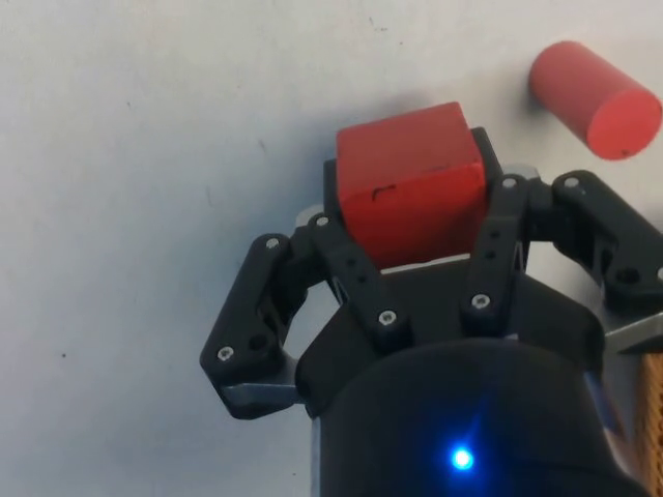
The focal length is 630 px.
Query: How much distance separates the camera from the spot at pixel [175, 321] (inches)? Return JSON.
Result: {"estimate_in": 13.5}
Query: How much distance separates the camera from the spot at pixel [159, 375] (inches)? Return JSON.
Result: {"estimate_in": 14.4}
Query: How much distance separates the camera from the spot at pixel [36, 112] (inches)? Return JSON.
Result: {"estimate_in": 10.7}
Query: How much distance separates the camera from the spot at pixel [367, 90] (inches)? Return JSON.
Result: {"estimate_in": 11.0}
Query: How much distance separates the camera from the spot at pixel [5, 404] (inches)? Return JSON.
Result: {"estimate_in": 14.5}
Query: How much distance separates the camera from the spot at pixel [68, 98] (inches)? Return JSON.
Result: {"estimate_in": 10.6}
